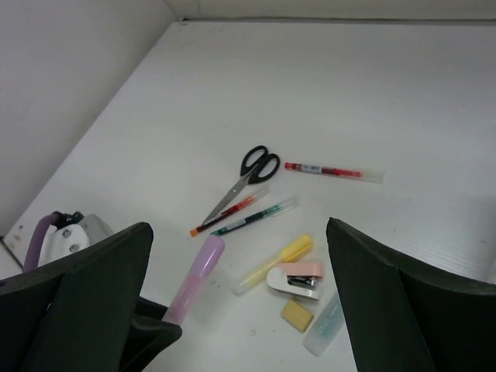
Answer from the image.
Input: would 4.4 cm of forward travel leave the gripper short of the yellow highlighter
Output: yes
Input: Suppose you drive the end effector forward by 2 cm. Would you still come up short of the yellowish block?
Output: yes
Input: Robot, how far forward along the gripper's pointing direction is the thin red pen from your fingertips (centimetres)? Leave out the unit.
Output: 21.0
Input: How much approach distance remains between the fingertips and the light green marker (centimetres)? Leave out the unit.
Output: 1.7
